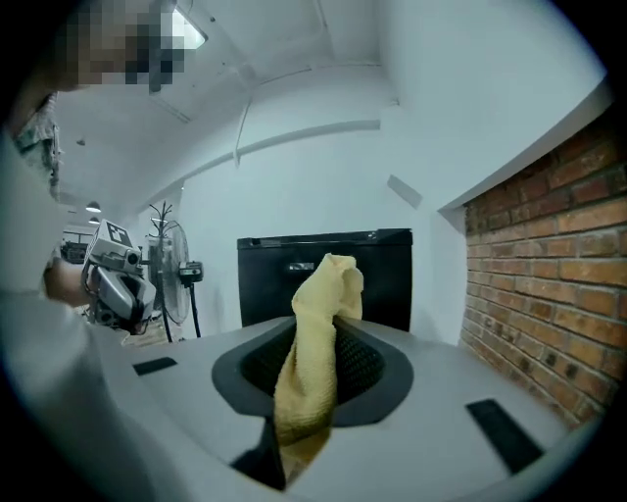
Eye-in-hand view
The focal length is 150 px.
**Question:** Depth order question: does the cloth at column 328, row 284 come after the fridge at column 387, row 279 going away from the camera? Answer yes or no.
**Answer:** No.

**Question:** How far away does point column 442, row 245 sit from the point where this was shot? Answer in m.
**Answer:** 0.606 m.

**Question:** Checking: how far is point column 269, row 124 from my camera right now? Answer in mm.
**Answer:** 1105 mm.

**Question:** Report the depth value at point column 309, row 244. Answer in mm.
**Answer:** 294 mm.

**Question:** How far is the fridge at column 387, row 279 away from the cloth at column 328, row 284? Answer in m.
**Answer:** 0.187 m.

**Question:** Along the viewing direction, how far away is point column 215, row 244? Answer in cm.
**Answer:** 120.7 cm.

